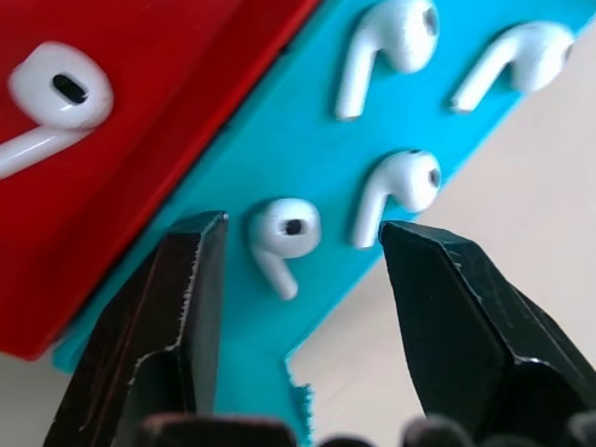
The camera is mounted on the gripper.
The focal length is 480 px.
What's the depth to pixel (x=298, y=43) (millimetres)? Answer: 98 mm
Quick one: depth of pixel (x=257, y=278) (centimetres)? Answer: 12.2 cm
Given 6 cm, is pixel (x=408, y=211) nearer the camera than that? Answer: No
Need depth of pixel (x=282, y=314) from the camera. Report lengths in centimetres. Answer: 13.1 cm
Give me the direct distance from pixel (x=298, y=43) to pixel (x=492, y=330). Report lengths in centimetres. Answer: 6.6 cm
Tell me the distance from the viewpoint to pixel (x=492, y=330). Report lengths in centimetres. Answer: 6.7 cm
